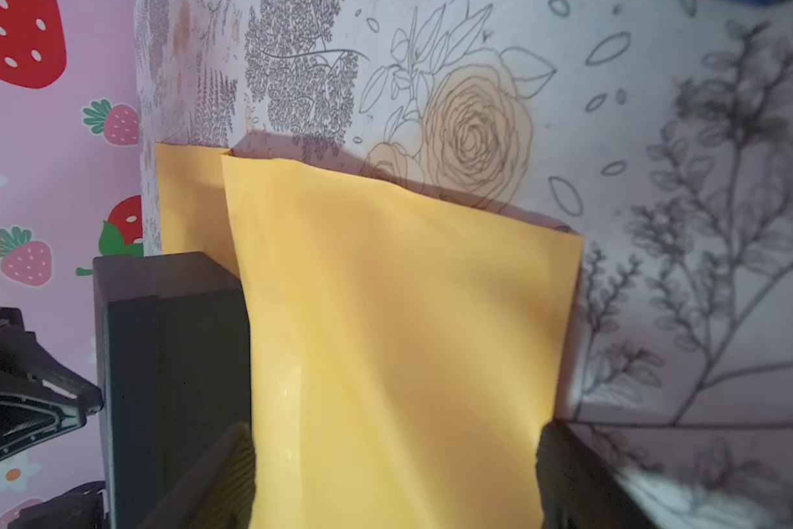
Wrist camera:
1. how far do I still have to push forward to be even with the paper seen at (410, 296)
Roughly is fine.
About 0.05 metres
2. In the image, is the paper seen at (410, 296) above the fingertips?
Yes
